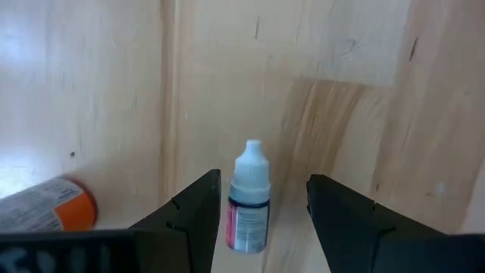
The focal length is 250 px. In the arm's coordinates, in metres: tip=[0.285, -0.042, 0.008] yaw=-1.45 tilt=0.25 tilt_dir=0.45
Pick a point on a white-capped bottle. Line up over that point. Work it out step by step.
White-capped bottle: pixel (248, 201)
Spot straight below the gripper: (267, 181)
Error right in the image ≈ -0.008 m
Error up in the image ≈ -0.006 m
Image right, in the arm's axes = (cos(yaw), sin(yaw)) = (cos(-1.45), sin(-1.45)) = (0.121, -0.993)
Image up, in the arm's axes = (-sin(yaw), cos(yaw)) = (0.993, 0.121)
Move = error right × image right + error up × image up = -0.008 × (0.121, -0.993) + (-0.006) × (0.993, 0.121) = (-0.007, 0.007) m
Goal = tip + move = (0.285, -0.042) + (-0.007, 0.007) = (0.278, -0.035) m
Length of the move = √((-0.007)² + 0.007²) = 0.010 m
Lined up to begin with (within 0.02 m)? 0.010 < 0.02, so yes
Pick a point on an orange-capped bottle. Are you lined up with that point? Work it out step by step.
Orange-capped bottle: pixel (45, 212)
Spot straight below the gripper: (267, 181)
Error right in the image ≈ -0.095 m
Error up in the image ≈ -0.013 m
Image right, in the arm's axes = (cos(yaw), sin(yaw)) = (cos(-1.45), sin(-1.45)) = (0.121, -0.993)
Image up, in the arm's axes = (-sin(yaw), cos(yaw)) = (0.993, 0.121)
Move = error right × image right + error up × image up = -0.095 × (0.121, -0.993) + (-0.013) × (0.993, 0.121) = (-0.024, 0.093) m
Goal = tip + move = (0.285, -0.042) + (-0.024, 0.093) = (0.261, 0.051) m
Length of the move = √((-0.024)² + 0.093²) = 0.096 m
Lined up (within 0.02 m)? 0.096 ≥ 0.02, so no
